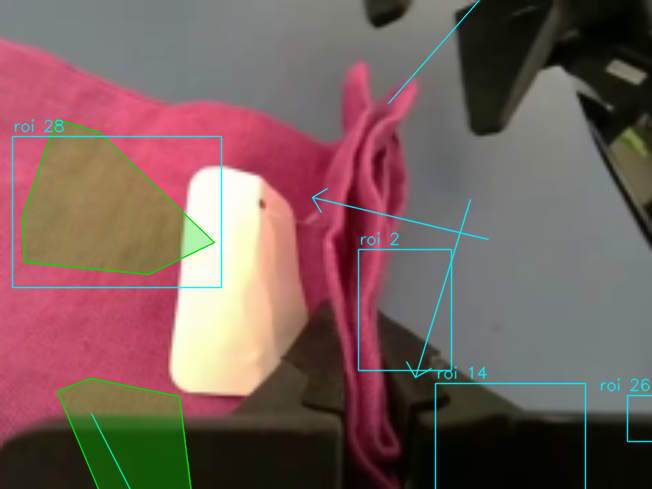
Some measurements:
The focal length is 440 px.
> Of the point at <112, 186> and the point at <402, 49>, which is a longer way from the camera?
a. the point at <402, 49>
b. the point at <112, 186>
a
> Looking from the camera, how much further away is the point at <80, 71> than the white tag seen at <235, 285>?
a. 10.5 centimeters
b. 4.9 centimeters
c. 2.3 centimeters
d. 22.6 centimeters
c
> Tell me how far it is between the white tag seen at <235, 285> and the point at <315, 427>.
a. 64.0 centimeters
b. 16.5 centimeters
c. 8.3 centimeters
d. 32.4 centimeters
c
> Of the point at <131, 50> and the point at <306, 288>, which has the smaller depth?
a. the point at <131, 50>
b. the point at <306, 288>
b
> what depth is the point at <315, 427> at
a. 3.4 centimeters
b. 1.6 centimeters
a
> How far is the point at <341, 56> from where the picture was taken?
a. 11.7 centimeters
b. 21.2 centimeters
b
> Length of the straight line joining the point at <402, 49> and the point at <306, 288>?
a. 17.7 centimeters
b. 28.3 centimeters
a
